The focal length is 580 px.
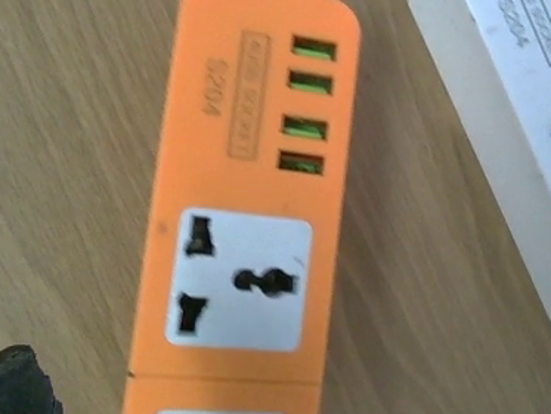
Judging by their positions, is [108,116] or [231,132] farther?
[108,116]

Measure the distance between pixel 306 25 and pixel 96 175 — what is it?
74 mm

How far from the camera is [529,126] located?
16.6 centimetres

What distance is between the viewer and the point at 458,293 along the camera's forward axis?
0.636ft

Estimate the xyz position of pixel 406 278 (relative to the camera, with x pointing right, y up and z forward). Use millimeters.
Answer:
(44, -24, 190)

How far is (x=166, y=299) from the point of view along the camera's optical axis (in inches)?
5.70

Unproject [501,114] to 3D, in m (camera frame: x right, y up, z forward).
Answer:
(0.070, 0.028, 0.172)

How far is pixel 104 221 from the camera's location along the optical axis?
17.2 centimetres

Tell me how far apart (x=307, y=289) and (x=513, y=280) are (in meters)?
0.089

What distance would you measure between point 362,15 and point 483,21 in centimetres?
4.2

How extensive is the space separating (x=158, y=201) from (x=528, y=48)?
0.116 meters

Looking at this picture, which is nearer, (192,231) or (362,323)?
(192,231)

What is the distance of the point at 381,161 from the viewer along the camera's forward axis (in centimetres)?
18.9

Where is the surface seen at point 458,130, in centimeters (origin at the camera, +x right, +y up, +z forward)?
(6.3, 2.6, 19.4)

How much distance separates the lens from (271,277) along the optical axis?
149mm

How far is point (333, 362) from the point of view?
18.5cm

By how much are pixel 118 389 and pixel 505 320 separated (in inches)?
5.04

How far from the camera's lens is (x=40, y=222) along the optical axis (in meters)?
0.169

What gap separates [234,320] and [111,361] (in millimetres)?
47

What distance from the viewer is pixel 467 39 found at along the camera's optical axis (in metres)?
0.170

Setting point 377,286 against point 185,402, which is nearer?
point 185,402
